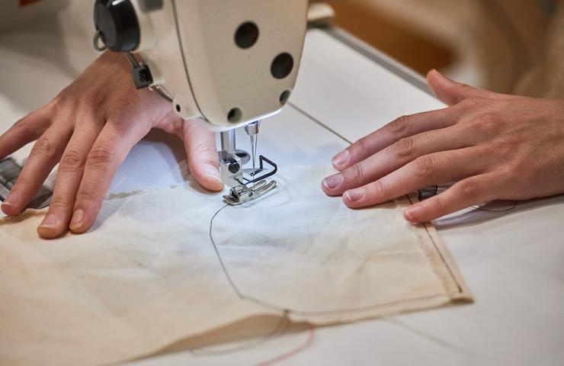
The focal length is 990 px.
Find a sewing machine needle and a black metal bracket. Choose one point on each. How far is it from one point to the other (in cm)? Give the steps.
Sewing machine needle: at (254, 155), depth ≈ 49.2 cm
Black metal bracket: at (261, 168), depth ≈ 50.8 cm
Offset in the image plane ≈ 0.7 cm
Depth offset = 50.8 - 49.2 = 1.6 cm
Total distance = sqrt(offset in the image plane^2 + depth offset^2) = sqrt(0.7^2 + 1.6^2) = 1.7 cm
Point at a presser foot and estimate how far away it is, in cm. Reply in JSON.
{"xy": [248, 192], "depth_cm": 49.7}
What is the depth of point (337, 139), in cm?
56.7
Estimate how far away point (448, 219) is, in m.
0.490
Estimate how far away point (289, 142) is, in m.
0.564
